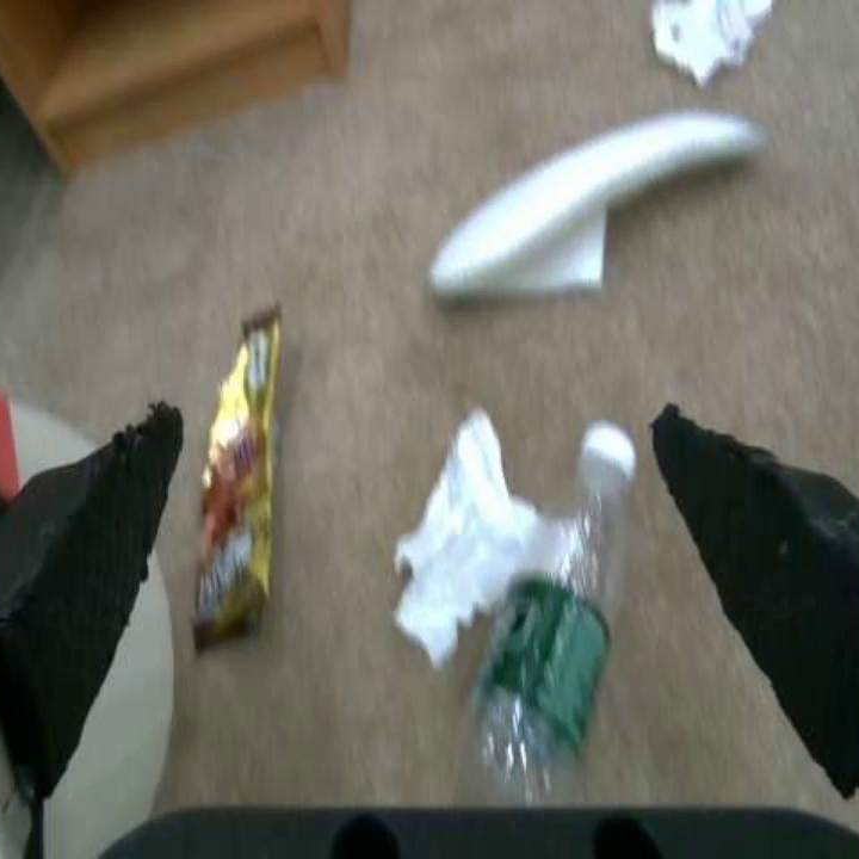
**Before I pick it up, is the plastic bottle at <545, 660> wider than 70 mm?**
no

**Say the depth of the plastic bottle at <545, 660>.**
279 mm

